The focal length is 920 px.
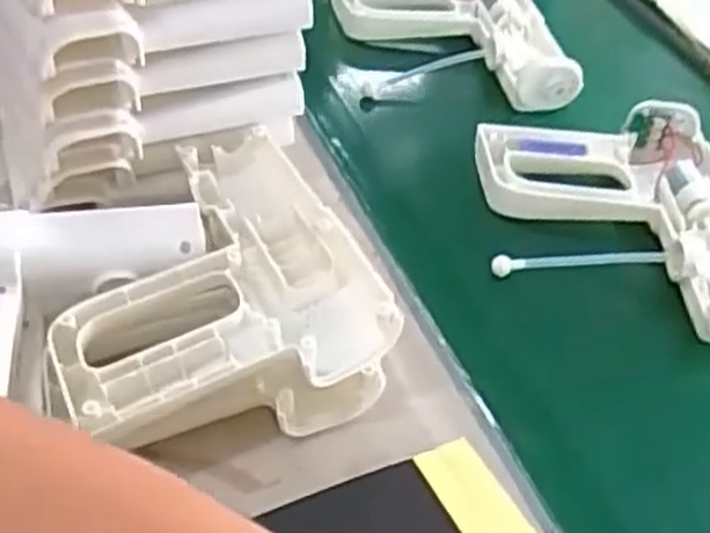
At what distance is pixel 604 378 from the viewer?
0.62m

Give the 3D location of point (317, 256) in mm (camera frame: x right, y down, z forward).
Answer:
(-23, -6, 562)

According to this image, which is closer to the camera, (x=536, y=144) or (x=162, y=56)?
(x=162, y=56)

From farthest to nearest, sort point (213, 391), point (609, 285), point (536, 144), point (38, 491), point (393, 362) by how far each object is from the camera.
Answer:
point (536, 144) → point (609, 285) → point (393, 362) → point (213, 391) → point (38, 491)

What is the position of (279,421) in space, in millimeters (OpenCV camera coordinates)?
(-41, 83, 493)

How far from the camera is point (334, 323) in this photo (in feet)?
1.73

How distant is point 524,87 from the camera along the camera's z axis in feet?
2.54

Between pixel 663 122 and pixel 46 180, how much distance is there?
0.47 meters

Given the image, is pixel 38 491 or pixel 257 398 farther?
pixel 257 398

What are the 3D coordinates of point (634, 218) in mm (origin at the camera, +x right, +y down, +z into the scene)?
(203, -35, 675)

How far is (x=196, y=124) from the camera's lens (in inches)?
23.82

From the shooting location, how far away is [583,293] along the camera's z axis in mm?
642

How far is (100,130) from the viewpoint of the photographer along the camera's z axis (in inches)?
22.39

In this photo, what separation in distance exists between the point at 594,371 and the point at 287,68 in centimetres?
29.0

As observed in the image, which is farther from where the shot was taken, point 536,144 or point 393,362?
point 536,144

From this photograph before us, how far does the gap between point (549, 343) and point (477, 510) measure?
179 millimetres

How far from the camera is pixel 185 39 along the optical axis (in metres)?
0.57

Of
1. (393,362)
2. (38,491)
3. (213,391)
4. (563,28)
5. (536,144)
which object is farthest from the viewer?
(563,28)

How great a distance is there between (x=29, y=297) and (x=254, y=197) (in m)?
0.17

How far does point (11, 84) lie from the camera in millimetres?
606

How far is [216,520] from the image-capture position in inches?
11.97

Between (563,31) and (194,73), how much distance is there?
0.61 metres

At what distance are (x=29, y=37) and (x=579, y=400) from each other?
0.42 meters
